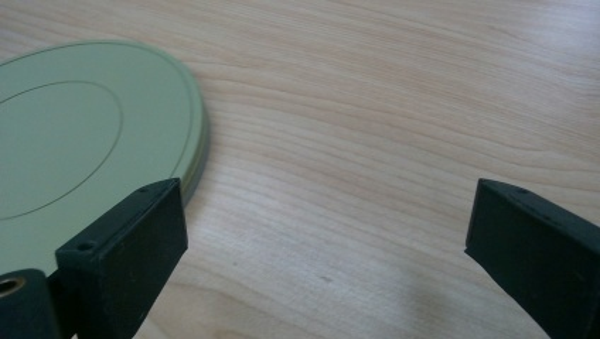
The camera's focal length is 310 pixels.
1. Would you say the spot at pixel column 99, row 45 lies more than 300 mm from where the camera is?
No.
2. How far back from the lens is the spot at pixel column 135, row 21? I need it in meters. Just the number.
0.224
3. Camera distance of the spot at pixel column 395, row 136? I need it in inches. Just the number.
6.1
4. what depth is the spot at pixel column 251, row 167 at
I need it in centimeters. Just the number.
14.9
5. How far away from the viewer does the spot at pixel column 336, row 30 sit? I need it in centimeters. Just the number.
20.5
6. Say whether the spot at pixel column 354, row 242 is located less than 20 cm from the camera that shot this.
Yes.
